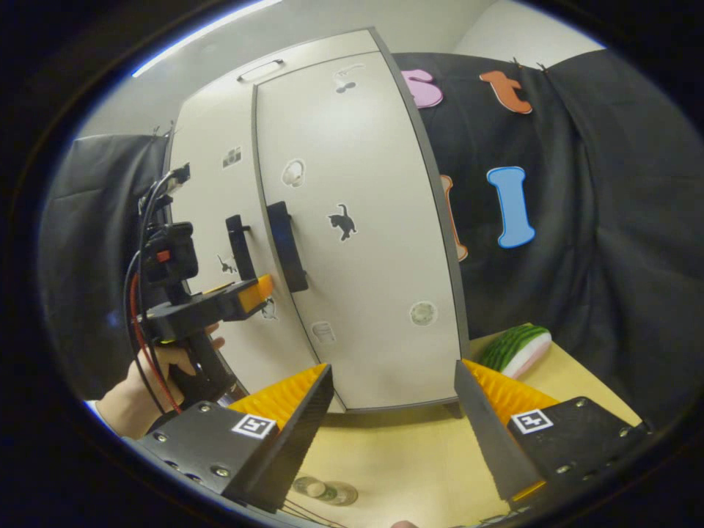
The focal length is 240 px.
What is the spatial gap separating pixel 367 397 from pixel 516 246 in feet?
2.17

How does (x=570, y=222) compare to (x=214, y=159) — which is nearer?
(x=214, y=159)

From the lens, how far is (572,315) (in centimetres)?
60.4

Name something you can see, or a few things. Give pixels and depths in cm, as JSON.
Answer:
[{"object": "light cabinet", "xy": [353, 220], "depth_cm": 33.5}]

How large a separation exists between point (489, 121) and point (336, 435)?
45.81 inches

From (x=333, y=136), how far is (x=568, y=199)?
0.78 m

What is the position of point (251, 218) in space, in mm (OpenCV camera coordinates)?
(-162, -81, 345)

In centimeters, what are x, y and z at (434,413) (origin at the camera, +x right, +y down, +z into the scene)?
(19.4, 43.9, 45.9)

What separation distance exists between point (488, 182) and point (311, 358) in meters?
0.71

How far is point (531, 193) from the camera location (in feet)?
1.81

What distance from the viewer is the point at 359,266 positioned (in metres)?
0.35

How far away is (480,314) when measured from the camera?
694 mm

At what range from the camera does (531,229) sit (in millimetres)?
582

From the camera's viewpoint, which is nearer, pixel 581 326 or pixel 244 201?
pixel 244 201

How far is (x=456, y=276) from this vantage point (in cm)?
31.9

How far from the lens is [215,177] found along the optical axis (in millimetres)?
347

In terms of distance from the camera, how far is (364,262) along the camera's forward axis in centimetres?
34.7
